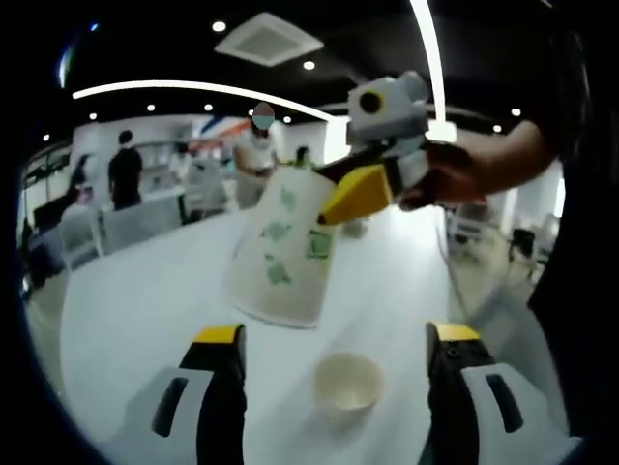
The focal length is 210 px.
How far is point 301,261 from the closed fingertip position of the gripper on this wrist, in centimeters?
4.2

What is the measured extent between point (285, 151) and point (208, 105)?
2961 mm

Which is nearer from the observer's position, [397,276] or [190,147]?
[397,276]

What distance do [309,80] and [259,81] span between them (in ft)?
3.445

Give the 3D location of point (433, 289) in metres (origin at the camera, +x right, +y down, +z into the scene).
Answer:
(0.292, 0.144, 0.522)

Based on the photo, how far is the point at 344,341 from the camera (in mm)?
355

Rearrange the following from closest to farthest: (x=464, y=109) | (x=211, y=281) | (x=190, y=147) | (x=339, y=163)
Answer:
(x=339, y=163) → (x=211, y=281) → (x=464, y=109) → (x=190, y=147)

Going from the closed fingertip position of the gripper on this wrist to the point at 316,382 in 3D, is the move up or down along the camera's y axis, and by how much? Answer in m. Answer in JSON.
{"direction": "down", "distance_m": 0.101}

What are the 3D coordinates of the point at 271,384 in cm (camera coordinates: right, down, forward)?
(-9.4, 22.7, 25.3)

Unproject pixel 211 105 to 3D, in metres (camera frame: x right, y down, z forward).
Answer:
(-3.042, -3.374, 3.735)

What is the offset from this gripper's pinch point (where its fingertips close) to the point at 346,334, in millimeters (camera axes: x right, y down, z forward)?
(33, 138, 248)

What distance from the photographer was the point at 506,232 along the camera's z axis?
335.2cm

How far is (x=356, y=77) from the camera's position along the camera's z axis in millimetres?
3088

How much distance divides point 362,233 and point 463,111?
4.744 m

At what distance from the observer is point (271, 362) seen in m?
0.294

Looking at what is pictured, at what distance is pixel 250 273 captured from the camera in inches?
4.34

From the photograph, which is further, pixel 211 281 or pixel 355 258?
pixel 355 258

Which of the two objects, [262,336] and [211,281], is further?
[211,281]

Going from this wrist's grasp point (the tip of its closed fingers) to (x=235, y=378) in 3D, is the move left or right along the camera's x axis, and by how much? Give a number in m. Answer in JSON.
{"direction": "left", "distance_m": 0.039}

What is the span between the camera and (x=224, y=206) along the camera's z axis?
2104mm

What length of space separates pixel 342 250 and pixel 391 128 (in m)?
0.595

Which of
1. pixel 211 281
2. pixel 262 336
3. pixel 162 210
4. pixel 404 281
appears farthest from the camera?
pixel 162 210

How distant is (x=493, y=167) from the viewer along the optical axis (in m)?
0.164

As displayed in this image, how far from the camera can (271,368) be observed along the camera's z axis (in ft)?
0.925

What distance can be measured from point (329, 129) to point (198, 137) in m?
3.652

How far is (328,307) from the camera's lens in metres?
0.449

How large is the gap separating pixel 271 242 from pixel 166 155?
526.0 centimetres
